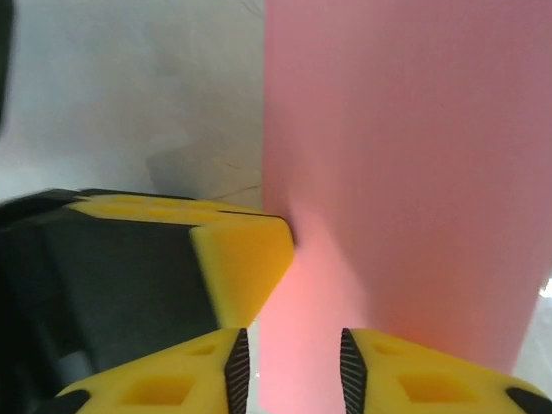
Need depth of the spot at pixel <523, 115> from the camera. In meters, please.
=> 0.088 meters
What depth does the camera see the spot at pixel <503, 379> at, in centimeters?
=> 6.4 centimeters
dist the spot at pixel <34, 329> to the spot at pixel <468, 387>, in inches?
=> 3.9 inches
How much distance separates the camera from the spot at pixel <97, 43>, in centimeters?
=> 15.1 centimeters
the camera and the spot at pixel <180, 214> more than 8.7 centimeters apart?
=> yes
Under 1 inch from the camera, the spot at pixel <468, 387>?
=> no
